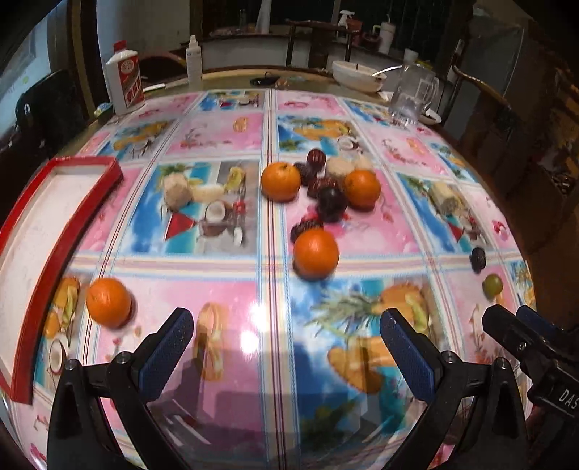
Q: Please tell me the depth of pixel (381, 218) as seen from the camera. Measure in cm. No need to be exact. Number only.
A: 21
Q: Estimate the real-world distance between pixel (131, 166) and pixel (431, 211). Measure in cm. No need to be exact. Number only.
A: 38
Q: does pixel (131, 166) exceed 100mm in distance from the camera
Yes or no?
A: yes
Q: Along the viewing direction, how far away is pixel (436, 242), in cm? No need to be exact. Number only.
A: 20
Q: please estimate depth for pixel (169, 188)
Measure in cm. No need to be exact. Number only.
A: 17
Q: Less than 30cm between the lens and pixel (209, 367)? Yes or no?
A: yes
